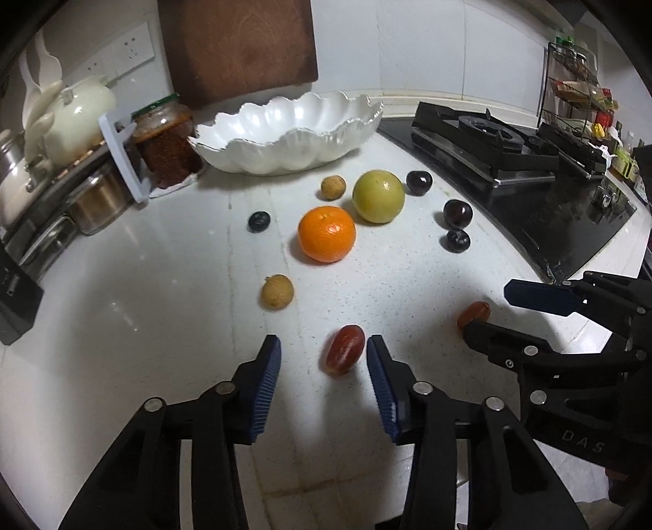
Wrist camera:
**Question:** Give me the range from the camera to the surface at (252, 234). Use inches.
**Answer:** 9.0 inches

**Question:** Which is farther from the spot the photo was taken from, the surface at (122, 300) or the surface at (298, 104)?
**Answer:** the surface at (298, 104)

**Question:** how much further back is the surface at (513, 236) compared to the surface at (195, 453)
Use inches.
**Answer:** 5.7 inches

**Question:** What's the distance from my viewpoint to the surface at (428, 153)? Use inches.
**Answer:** 12.2 inches

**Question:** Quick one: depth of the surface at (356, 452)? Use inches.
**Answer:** 4.3 inches

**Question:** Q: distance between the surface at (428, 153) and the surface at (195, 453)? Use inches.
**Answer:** 15.5 inches

